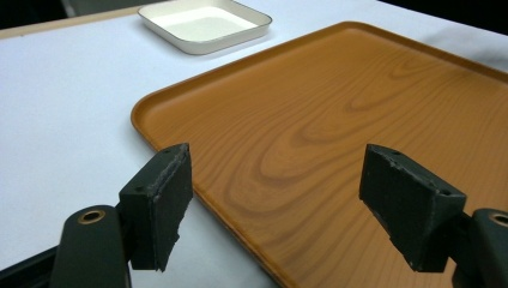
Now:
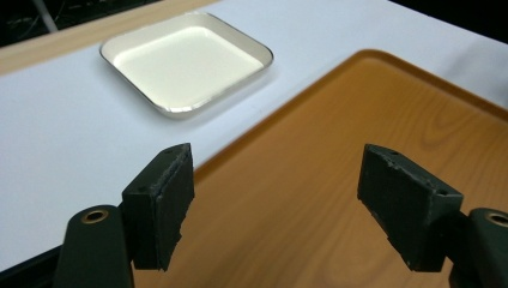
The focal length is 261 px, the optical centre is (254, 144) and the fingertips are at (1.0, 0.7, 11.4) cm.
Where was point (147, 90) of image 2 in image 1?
[172, 32]
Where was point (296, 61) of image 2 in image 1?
[291, 28]
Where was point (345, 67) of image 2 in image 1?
[330, 31]
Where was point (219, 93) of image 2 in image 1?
[226, 36]
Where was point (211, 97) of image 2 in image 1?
[221, 39]
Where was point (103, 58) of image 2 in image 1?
[140, 15]
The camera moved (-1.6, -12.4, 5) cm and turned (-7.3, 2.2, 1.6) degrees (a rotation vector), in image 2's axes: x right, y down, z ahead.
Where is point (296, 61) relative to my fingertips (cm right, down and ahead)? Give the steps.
Match in image 1: (291, 28)
Lens distortion: small
Corrected for the turn = (291, 28) rotated by (7.3, -2.2, -1.6) degrees = (279, -15)
Shift in y = -15 - 61 = -76 px
Pixels from centre = -15 - 144 = -159 px
Depth = (focal length * move down - pixels from centre * move ahead) / shift = (261 * (-12.4) - (-159) * 5) / (-76) = (-3236.4 - (-795)) / (-76) = -2441.4 / (-76) = 32.1 cm
Right of the camera = (x - centre x) * depth / focal length = (296 - 254) * 32.1 / 261 = 5.2 cm
Down from the camera = (y - centre y) * depth / focal length = (61 - 144) * 32.1 / 261 = -10.2 cm
Offset = (right, down, depth) - fingertips = (5.2, -10.2, 32.1) - (1.0, 0.7, 11.4) = (4.2, -10.9, 20.7) cm
Would closing now pinch that exact spot? no
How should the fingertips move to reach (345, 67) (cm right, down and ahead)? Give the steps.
Match in image 1: (330, 31)
Lens distortion: small
Corrected for the turn = (330, 31) rotated by (7.3, -2.2, -1.6) degrees = (320, -12)
Shift in y = -12 - 67 = -79 px
Pixels from centre = -12 - 144 = -156 px
Depth = (focal length * move down - pixels from centre * move ahead) / shift = (261 * (-12.4) - (-156) * 5) / (-79) = (-3236.4 - (-780)) / (-79) = -2456.4 / (-79) = 31.1 cm
Right of the camera ~ 11.0 cm
Down from the camera ~ -9.2 cm
Offset = (right, down, depth) - fingertips = (11.0, -9.2, 31.1) - (1.0, 0.7, 11.4) = (10.0, -9.9, 19.7) cm
Would closing now pinch that exact spot? no
